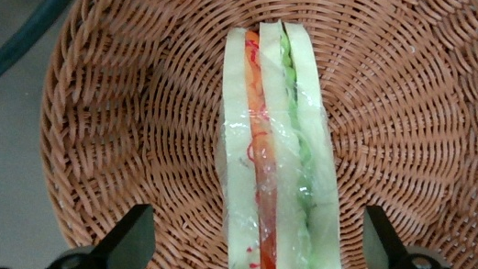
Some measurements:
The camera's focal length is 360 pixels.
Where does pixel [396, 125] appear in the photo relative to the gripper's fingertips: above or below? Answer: above
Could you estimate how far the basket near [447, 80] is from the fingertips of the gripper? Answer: 14.3 centimeters
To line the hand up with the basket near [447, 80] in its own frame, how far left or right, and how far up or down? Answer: right by 11.3 centimeters; up by 5.2 centimeters
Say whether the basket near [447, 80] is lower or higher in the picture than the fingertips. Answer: higher
